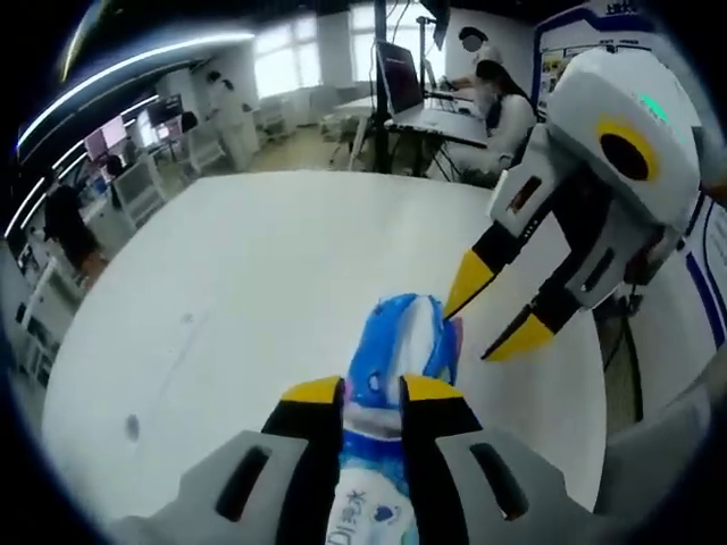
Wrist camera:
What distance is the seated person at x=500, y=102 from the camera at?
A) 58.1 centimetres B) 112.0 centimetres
B) 112.0 centimetres
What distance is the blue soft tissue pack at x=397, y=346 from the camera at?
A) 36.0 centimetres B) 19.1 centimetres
B) 19.1 centimetres
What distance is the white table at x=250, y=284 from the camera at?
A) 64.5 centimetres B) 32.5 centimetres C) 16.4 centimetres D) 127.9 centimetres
B) 32.5 centimetres
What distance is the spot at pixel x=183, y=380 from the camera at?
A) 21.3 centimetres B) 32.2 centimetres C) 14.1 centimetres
A) 21.3 centimetres
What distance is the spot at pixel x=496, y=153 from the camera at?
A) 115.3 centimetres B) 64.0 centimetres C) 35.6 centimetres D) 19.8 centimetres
A) 115.3 centimetres
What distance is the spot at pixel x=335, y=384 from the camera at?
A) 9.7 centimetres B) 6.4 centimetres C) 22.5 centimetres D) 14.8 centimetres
A) 9.7 centimetres
